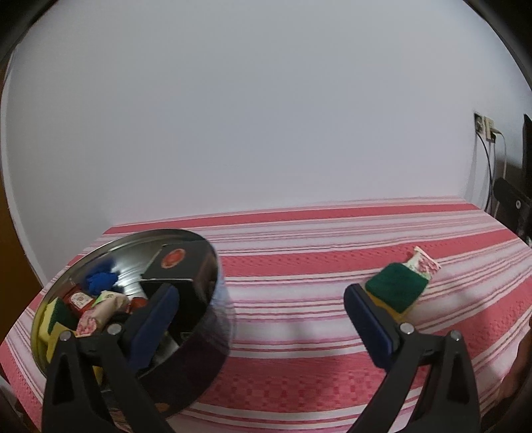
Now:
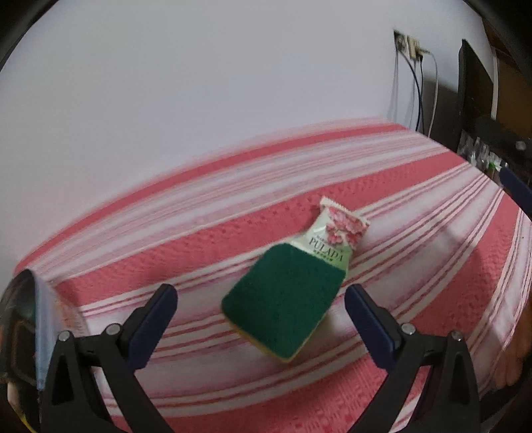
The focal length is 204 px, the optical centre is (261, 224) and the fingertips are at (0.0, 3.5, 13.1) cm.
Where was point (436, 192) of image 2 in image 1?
[488, 256]
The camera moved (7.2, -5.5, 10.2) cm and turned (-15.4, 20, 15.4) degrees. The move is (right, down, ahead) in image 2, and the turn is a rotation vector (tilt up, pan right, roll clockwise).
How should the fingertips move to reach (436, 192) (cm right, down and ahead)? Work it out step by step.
Match in image 1: (488, 256)
Lens distortion: too large to triangulate
Estimated depth ≈ 19.1 cm
Right of the camera ≈ 22.7 cm
Down from the camera ≈ -4.2 cm
Offset = (right, down, depth) − fingertips = (22.7, -4.2, 19.1) − (0.0, 3.5, 13.1) = (22.7, -7.7, 6.0) cm
Between the fingers? no
